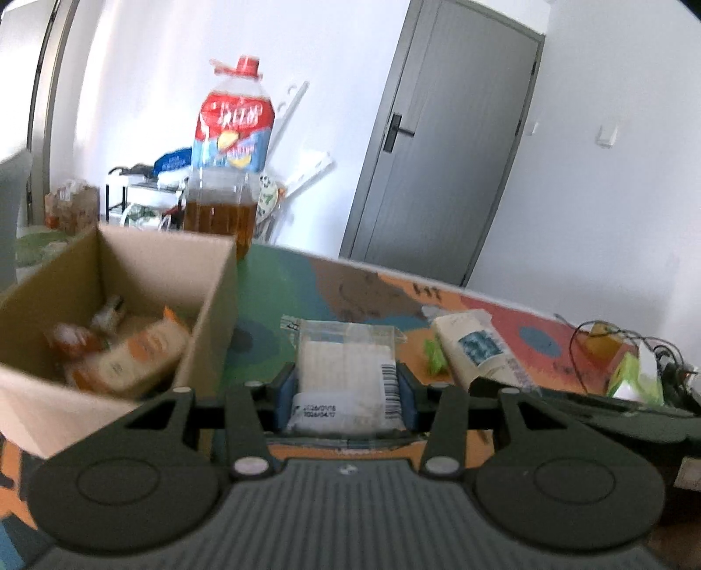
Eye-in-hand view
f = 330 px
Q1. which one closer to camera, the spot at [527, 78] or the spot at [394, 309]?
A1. I'd say the spot at [394, 309].

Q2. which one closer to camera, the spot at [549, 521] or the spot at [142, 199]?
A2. I'd say the spot at [549, 521].

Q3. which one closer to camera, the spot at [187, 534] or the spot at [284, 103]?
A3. I'd say the spot at [187, 534].

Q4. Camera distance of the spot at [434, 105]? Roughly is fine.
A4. The camera is 1.6 m from the spot at [434, 105].

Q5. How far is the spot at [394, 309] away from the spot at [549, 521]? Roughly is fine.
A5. It's about 0.4 m.

